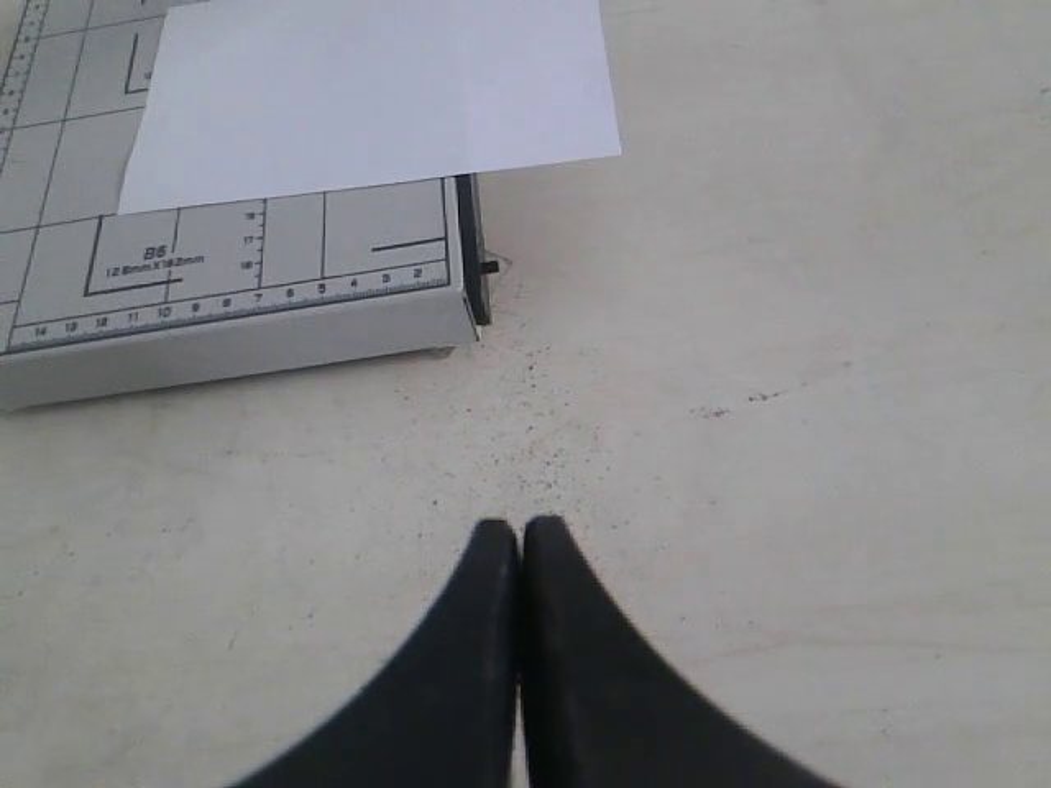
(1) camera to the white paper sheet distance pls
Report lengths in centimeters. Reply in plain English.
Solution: Its depth is about 29.1 cm.
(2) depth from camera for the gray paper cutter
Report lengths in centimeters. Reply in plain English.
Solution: It's about 25.5 cm away.
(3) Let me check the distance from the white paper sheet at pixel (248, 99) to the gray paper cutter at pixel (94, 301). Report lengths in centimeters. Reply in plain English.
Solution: approx 9.1 cm
